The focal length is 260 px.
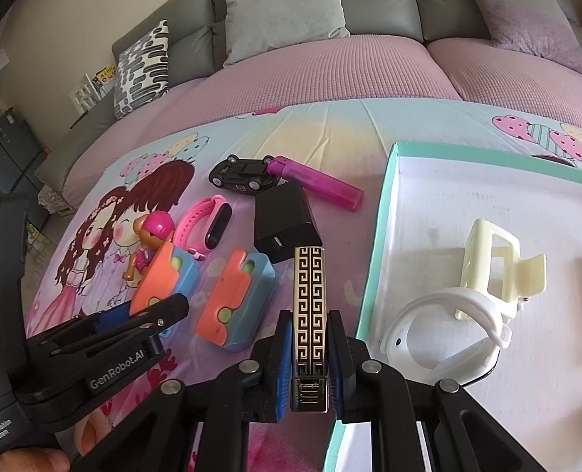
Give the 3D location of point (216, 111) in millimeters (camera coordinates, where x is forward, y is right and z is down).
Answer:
(453, -151, -248)

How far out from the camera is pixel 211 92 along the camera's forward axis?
0.546 m

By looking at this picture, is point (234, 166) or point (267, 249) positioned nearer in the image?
point (267, 249)

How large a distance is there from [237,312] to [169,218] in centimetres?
12.9

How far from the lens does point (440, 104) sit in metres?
0.244

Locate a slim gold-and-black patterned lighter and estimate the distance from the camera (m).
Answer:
(310, 298), 0.114 m

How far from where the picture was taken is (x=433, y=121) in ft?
0.731

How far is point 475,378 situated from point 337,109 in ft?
1.004

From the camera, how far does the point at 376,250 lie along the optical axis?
0.134 metres

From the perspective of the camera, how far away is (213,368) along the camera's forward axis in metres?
0.153

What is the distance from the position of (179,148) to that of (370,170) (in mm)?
303

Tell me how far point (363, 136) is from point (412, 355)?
203 mm

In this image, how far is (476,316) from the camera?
0.254 ft

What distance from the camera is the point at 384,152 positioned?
0.698ft

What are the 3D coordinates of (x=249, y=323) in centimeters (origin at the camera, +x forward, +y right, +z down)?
(15.5, -2.7, 5.5)

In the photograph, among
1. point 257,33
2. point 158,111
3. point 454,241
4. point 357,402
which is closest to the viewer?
point 357,402

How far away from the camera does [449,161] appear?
162 millimetres

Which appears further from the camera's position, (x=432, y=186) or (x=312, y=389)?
(x=432, y=186)
